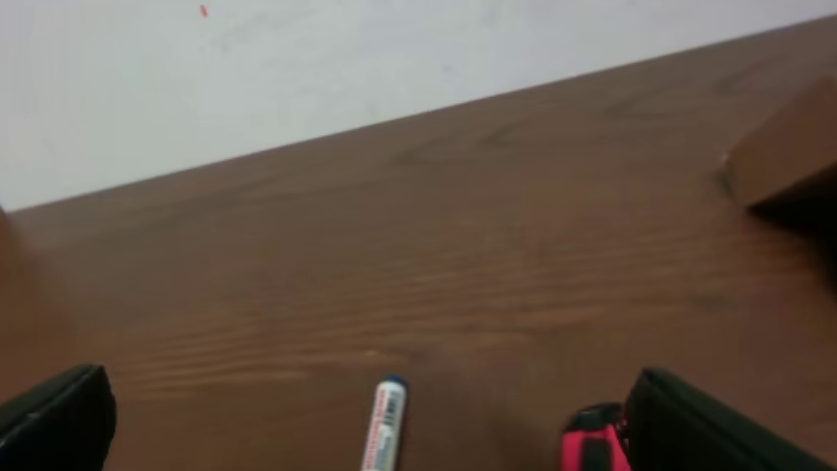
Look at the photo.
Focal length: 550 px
### Does the white marker appear on the right-hand side relative to the gripper?
Yep.

### Teleop check — nudging the hand 200 millimeters forward, would it still be short of the white marker?
Nope.

